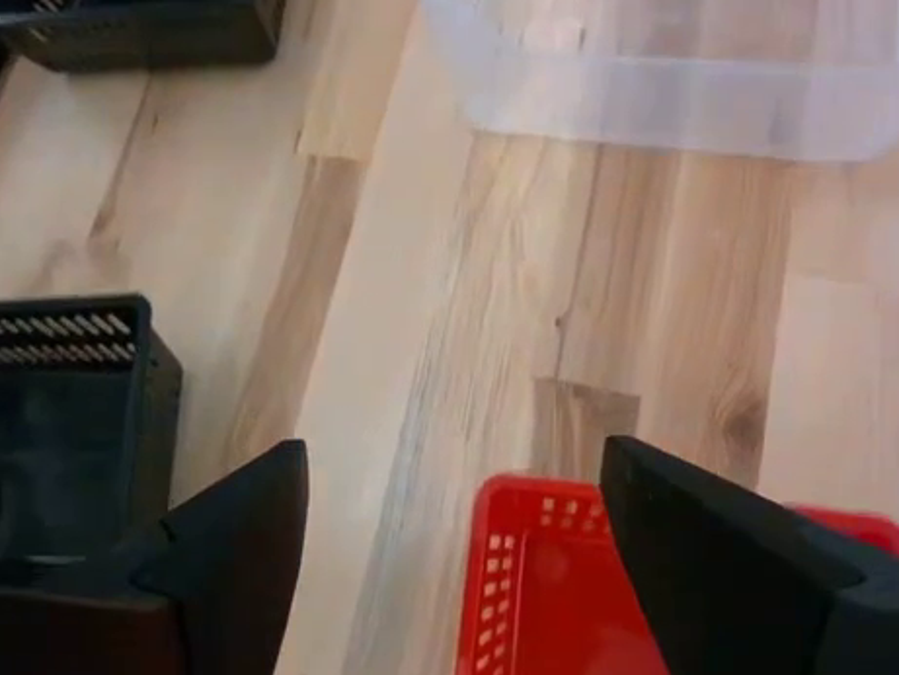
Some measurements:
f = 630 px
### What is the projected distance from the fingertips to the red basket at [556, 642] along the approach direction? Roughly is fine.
About 0.08 meters

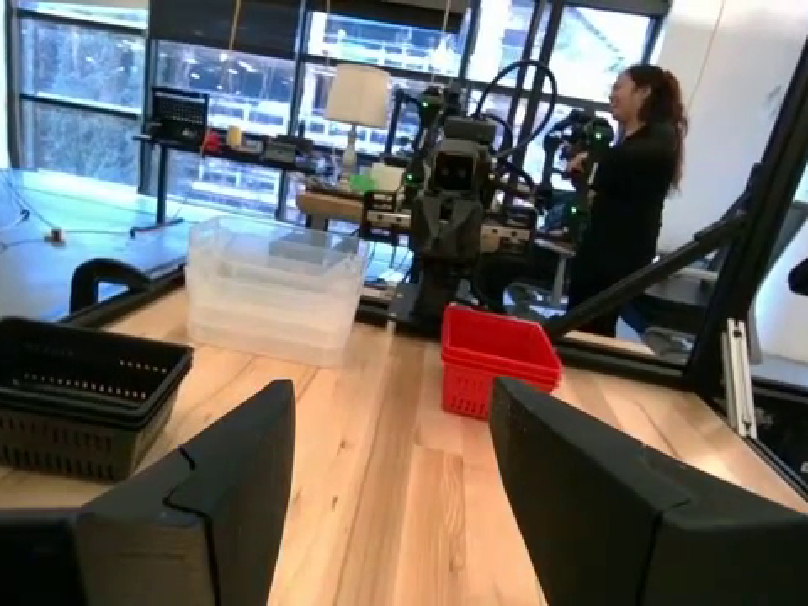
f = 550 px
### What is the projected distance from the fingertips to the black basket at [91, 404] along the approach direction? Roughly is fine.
About 0.20 meters

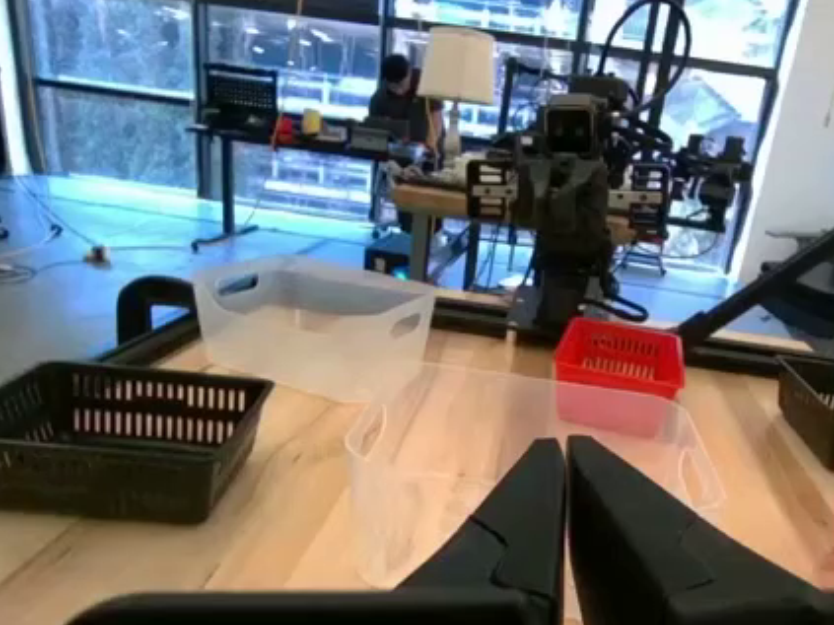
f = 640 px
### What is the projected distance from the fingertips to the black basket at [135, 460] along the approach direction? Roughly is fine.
About 0.20 meters

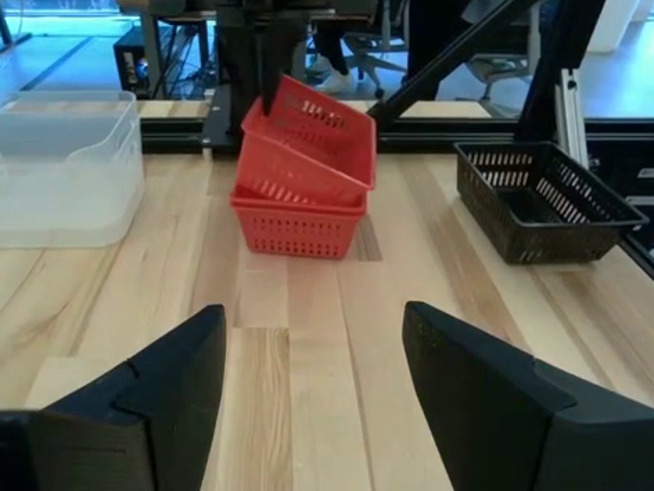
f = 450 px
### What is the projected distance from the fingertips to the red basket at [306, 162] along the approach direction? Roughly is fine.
About 0.25 meters

